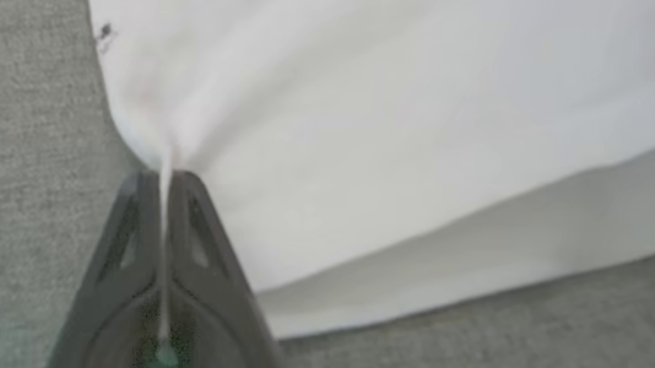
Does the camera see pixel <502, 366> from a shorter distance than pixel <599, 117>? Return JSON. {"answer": true}
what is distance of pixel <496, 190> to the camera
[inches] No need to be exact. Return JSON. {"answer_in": 4}
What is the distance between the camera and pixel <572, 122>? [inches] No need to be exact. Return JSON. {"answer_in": 5}
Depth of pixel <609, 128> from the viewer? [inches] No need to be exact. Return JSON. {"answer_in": 5}
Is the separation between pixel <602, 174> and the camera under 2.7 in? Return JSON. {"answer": false}
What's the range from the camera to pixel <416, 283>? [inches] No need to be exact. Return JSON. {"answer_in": 4}
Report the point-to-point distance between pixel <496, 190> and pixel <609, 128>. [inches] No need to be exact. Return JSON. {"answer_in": 1}
